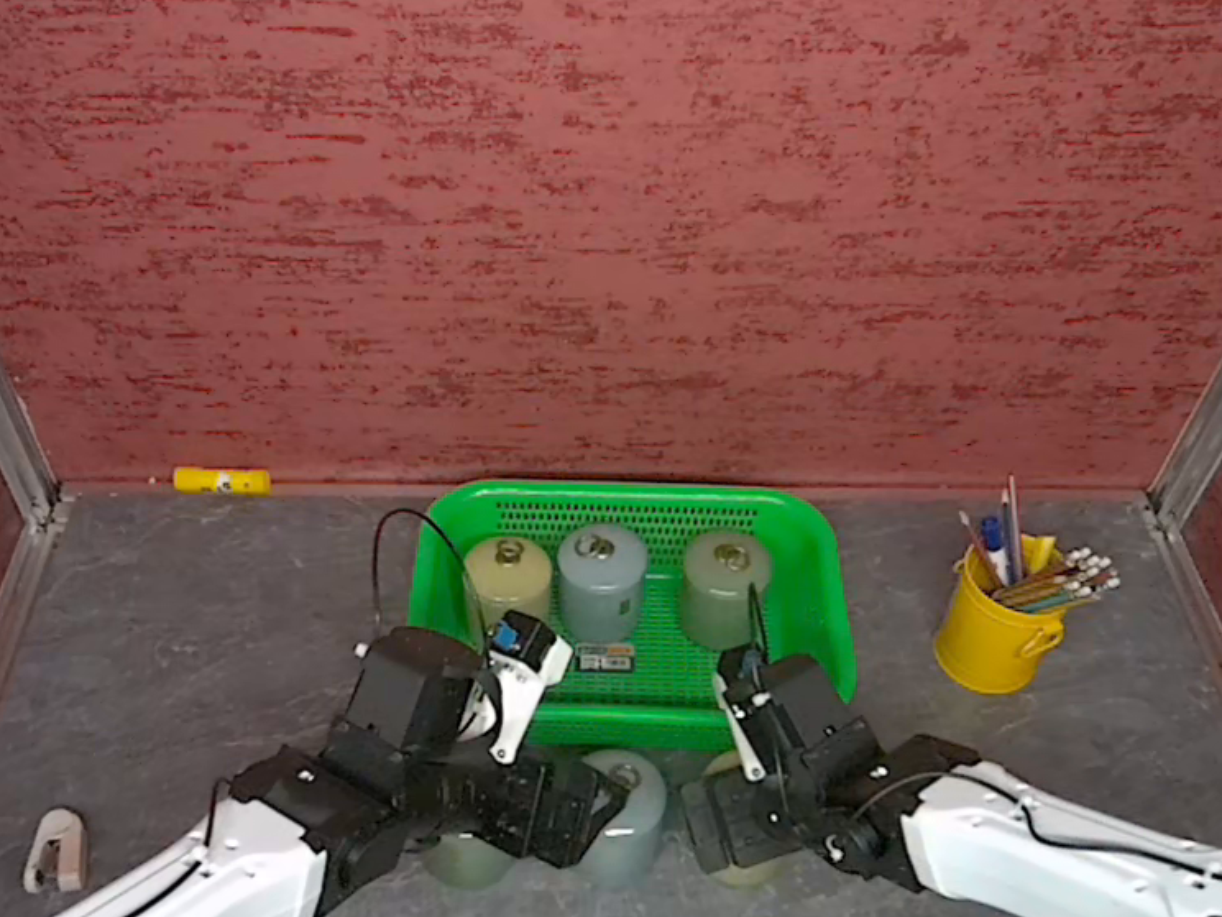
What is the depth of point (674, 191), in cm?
99.8
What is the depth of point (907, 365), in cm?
114.7
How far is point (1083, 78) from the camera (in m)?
0.93
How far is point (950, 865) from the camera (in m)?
0.62
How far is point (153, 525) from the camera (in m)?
1.21
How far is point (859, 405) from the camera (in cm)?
119.3
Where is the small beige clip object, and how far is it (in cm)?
(58, 837), 96.0 cm
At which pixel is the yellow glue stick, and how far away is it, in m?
(230, 480), 1.247 m
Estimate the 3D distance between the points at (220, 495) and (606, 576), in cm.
44.7
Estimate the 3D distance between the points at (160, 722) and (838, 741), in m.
0.62
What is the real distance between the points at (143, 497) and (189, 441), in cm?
7.7
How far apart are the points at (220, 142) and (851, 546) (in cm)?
69.3
